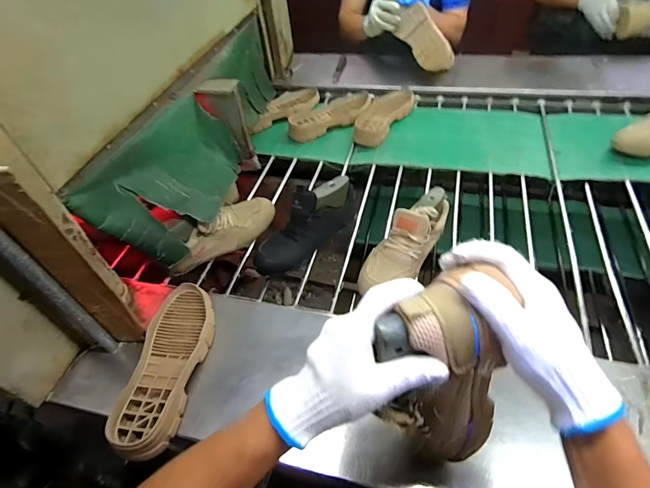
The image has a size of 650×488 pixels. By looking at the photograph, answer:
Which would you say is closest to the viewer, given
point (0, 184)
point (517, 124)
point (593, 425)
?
point (593, 425)

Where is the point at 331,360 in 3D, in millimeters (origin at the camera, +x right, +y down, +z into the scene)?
(6, 102, 337)

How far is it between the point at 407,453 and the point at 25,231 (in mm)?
536

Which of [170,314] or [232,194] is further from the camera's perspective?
[232,194]

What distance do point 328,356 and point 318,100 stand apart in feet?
3.262

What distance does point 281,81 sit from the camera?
123.2cm

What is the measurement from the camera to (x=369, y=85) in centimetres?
117.2

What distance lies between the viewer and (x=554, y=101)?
1.077 meters

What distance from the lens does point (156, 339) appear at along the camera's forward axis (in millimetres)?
630

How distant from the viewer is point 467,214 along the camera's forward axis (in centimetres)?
127.1

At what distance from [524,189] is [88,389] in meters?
0.937

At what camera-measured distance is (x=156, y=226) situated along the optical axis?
2.314 feet

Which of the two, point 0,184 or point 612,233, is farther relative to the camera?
point 612,233

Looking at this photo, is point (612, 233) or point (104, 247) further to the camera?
point (612, 233)

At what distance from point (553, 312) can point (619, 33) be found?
1.273m

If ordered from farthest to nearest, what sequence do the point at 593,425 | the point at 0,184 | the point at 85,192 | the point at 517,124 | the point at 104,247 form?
the point at 517,124 > the point at 104,247 > the point at 85,192 > the point at 0,184 > the point at 593,425

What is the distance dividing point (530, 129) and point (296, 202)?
696mm

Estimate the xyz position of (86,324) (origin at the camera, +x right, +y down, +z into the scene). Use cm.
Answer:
(-36.1, 12.2, 58.3)

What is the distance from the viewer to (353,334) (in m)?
0.339

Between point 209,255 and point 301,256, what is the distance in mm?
187

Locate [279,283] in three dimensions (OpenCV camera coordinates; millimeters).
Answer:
(-117, 101, 994)

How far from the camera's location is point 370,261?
70.7 centimetres

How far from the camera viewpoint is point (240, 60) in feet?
3.300
